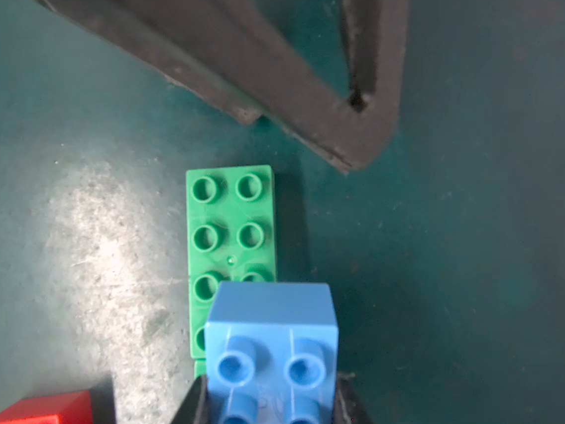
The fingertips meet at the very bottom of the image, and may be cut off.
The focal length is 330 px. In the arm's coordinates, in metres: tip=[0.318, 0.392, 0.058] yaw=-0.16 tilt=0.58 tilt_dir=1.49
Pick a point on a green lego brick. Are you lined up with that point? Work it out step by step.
Green lego brick: pixel (232, 252)
Spot straight below the gripper: (273, 402)
Gap right in the image ≈ -0.014 m
Gap up in the image ≈ 0.039 m
Image right, in the arm's axes = (cos(yaw), sin(yaw)) = (cos(-0.16), sin(-0.16)) = (0.987, -0.159)
Image up, in the arm's axes = (-sin(yaw), cos(yaw)) = (0.159, 0.987)
Move = gap right × image right + gap up × image up = -0.014 × (0.987, -0.159) + 0.039 × (0.159, 0.987) = (-0.008, 0.041) m
New position = tip + move = (0.318, 0.392) + (-0.008, 0.041) = (0.310, 0.433) m
Length of the move = √((-0.008)² + 0.041²) = 0.042 m
Lined up (within 0.02 m)? 0.042 ≥ 0.02, so no
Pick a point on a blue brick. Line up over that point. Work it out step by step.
Blue brick: pixel (272, 324)
Spot straight below the gripper: (273, 402)
Gap right in the image ≈ 0.000 m
Gap up in the image ≈ 0.023 m
Image right, in the arm's axes = (cos(yaw), sin(yaw)) = (cos(-0.16), sin(-0.16)) = (0.987, -0.159)
Image up, in the arm's axes = (-sin(yaw), cos(yaw)) = (0.159, 0.987)
Move = gap right × image right + gap up × image up = 0.000 × (0.987, -0.159) + 0.023 × (0.159, 0.987) = (0.004, 0.023) m
New position = tip + move = (0.318, 0.392) + (0.004, 0.023) = (0.322, 0.415) m
Length of the move = √(0.004² + 0.023²) = 0.023 m
Lined up before the move (within 0.02 m)? 0.023 ≥ 0.02, so no
